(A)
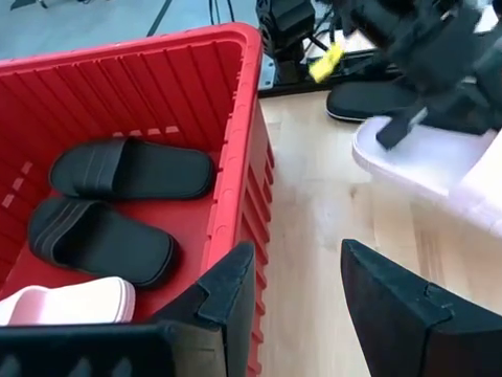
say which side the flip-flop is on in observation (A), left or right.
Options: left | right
left
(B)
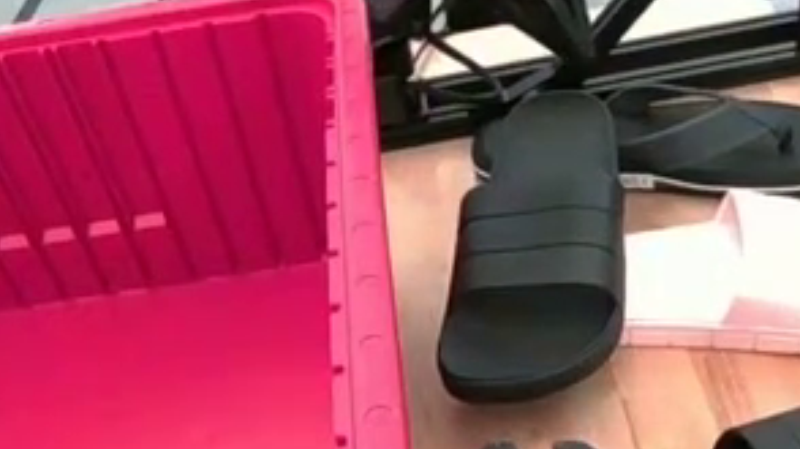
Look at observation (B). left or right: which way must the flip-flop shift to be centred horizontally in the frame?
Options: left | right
left
